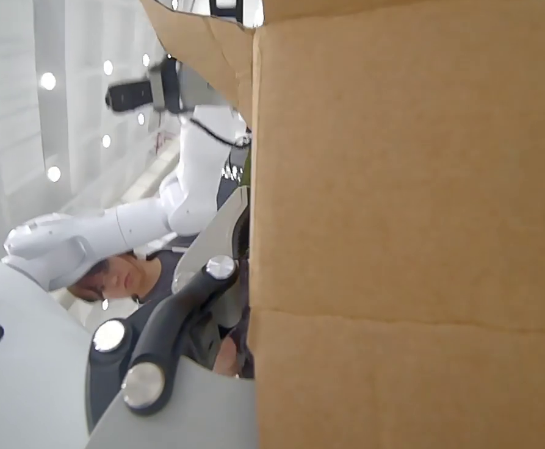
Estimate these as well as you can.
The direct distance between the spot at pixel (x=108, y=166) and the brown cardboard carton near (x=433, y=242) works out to 24.0 feet.
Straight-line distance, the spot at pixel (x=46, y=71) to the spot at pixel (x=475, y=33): 20.4 feet.
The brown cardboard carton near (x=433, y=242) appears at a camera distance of 0.2 feet.
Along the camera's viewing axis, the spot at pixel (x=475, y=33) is 0.2 feet out.
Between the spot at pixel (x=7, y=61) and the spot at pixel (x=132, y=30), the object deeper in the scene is the spot at pixel (x=132, y=30).
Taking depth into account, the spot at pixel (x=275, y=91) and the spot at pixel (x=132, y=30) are 23.3 feet apart.
